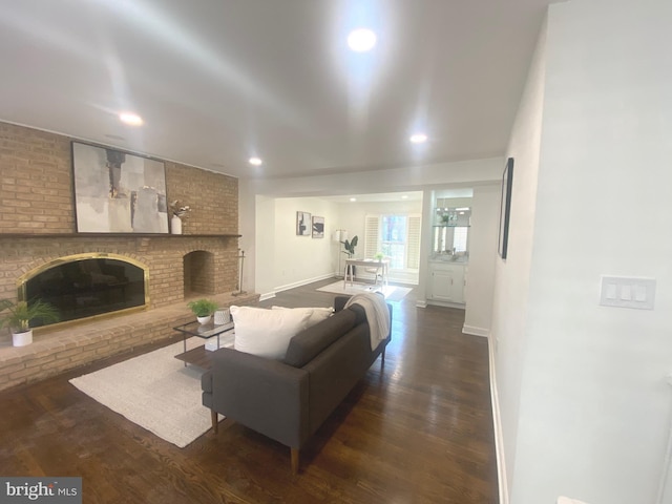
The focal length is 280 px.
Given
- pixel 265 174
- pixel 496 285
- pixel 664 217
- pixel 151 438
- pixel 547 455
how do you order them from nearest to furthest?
pixel 664 217, pixel 547 455, pixel 151 438, pixel 496 285, pixel 265 174

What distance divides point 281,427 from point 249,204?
4485 mm

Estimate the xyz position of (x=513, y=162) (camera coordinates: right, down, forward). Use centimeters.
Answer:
(130, -66, 203)

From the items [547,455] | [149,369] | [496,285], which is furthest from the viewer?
[496,285]

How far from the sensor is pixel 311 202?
24.6ft

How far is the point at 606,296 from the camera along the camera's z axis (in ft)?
3.68

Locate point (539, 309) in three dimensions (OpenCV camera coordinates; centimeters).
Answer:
(88, 25, 121)

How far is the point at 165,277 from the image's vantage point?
13.7ft

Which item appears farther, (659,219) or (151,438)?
(151,438)

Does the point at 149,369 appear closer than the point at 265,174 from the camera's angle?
Yes

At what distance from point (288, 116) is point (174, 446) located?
259 cm

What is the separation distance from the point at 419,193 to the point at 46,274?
672cm

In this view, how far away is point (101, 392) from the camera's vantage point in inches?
94.0

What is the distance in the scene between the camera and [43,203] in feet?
9.66

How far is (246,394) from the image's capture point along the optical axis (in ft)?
5.68

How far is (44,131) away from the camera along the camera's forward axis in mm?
2904

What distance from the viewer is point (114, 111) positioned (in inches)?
94.1

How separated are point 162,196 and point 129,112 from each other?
1.79 m

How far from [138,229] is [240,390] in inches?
122

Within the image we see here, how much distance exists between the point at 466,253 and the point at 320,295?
3228 millimetres

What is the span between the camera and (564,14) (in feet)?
3.72

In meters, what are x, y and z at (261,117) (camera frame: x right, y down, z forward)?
(-0.65, -1.18, 2.42)

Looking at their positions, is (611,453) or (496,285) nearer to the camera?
(611,453)
